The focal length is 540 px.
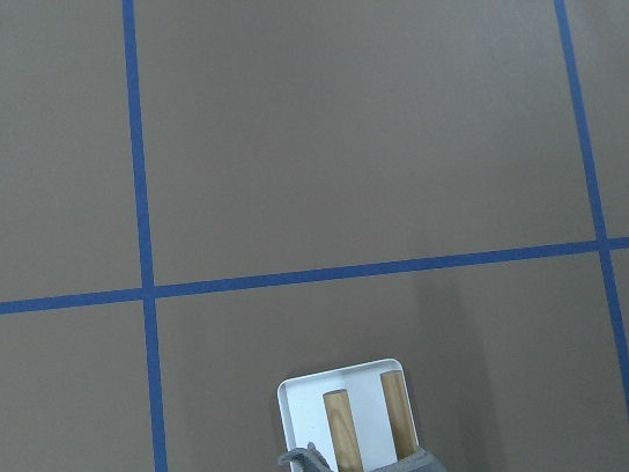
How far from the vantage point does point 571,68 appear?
0.51 meters

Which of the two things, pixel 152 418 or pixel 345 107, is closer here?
pixel 152 418

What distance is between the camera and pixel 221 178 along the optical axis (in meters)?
0.47

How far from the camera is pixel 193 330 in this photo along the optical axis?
1.456 feet

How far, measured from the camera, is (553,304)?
1.544 feet

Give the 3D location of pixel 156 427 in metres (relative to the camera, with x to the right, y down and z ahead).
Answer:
(-0.128, 0.155, 0.428)

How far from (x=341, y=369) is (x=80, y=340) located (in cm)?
21.7

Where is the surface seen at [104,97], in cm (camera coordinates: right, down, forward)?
(-18.4, -12.1, 47.1)

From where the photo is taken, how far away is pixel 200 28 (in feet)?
1.60

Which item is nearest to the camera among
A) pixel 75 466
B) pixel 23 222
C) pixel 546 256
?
pixel 75 466

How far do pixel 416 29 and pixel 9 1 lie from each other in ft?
1.20

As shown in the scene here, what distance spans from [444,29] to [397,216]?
0.18m

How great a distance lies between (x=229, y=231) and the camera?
0.46 meters

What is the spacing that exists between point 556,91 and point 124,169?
39.6 centimetres

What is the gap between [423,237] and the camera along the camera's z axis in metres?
0.47

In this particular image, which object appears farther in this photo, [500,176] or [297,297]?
[500,176]

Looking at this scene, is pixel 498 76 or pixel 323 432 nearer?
pixel 323 432

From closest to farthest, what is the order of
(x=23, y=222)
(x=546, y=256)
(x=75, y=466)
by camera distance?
(x=75, y=466), (x=23, y=222), (x=546, y=256)

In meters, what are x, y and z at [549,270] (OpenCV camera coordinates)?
(0.207, 0.030, 0.475)

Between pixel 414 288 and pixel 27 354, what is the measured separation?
0.33 meters

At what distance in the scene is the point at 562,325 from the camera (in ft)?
1.54

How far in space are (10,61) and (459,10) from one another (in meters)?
0.41

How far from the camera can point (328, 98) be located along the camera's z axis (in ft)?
1.59
